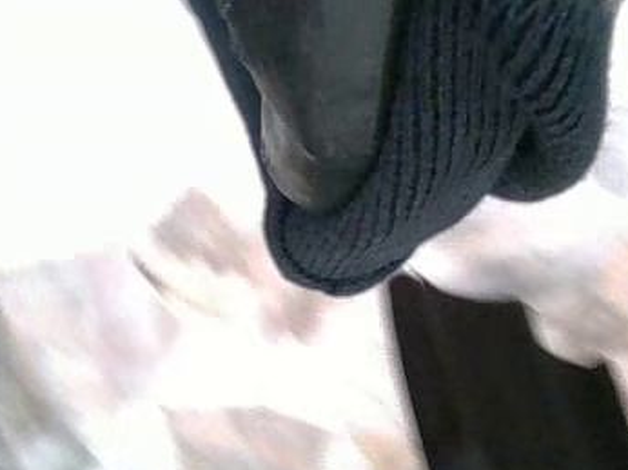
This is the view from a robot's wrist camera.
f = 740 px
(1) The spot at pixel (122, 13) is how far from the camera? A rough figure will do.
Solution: Somewhere near 94 centimeters.
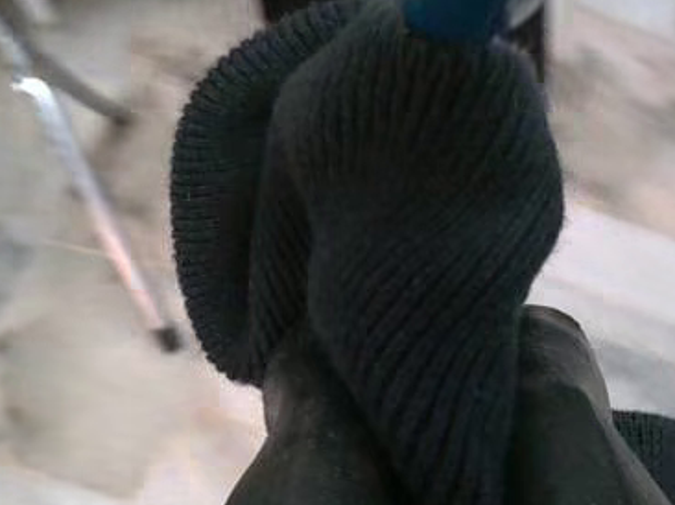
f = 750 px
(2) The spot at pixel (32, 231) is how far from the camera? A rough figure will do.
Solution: Somewhere near 105 centimeters.
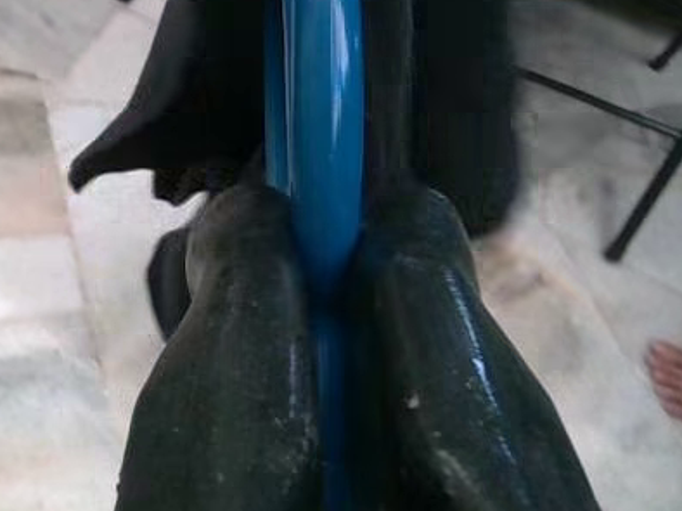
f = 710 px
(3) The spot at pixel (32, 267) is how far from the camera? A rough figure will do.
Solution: Somewhere near 82 centimeters.
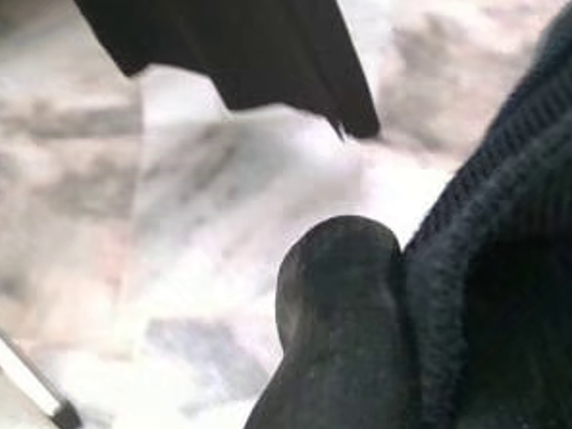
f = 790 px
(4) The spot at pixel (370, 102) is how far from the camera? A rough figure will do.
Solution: Somewhere near 80 centimeters.
